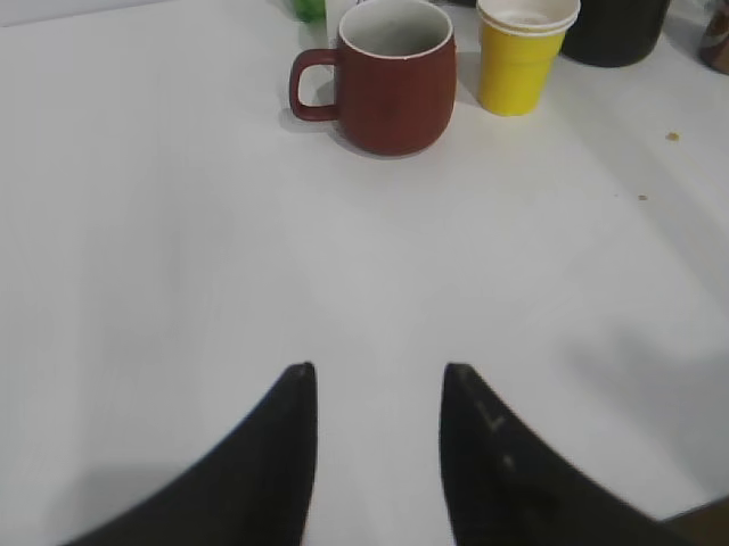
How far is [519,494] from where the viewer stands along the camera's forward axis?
0.071 metres

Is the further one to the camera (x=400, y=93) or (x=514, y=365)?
(x=400, y=93)

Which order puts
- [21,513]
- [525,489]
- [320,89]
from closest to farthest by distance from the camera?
[525,489], [21,513], [320,89]

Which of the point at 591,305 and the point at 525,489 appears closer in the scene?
the point at 525,489

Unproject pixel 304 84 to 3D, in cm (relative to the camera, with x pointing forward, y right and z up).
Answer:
(47.1, -5.0, 14.2)

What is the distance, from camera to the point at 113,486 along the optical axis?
0.268m

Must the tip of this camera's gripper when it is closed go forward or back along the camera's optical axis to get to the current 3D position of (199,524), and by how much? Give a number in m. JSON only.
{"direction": "back", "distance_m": 0.055}

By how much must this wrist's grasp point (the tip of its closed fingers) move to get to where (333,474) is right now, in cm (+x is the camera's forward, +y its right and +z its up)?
(14.9, -1.8, -7.0)

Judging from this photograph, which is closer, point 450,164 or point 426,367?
point 426,367

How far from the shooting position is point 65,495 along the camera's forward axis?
0.266 m

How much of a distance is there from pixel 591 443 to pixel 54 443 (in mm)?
266

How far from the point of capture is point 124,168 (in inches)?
16.09

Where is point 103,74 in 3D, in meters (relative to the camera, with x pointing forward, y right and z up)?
(0.484, -0.224, 0.154)

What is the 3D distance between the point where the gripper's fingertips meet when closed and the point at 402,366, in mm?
186

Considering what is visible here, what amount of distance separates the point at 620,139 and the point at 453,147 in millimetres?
121

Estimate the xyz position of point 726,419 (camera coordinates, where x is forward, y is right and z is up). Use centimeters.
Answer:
(28.1, 17.9, -8.2)

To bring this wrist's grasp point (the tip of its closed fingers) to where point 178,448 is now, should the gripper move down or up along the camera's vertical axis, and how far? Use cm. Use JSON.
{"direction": "down", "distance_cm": 6.1}

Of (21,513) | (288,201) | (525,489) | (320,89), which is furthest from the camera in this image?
(320,89)

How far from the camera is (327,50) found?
1.251ft

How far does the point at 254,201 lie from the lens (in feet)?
1.261

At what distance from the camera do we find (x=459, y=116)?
437 mm

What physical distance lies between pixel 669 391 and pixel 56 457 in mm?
309

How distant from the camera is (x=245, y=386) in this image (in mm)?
298

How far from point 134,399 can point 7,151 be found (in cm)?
24.7

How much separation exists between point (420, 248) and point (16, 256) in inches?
10.11

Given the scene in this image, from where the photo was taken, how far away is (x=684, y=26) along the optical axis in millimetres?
499

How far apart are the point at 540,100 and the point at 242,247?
26.2 cm
